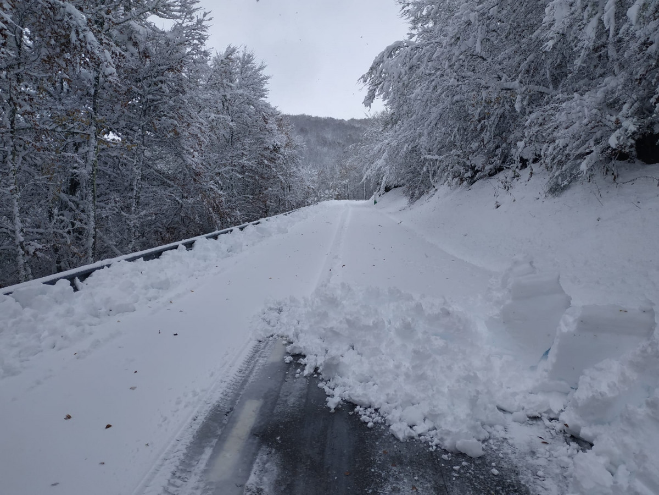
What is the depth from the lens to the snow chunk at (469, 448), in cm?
246.1
